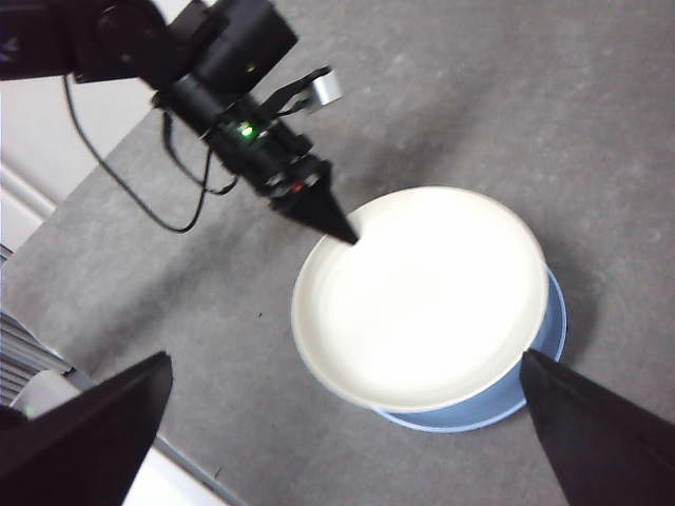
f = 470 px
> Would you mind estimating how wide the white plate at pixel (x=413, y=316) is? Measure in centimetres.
19.6cm
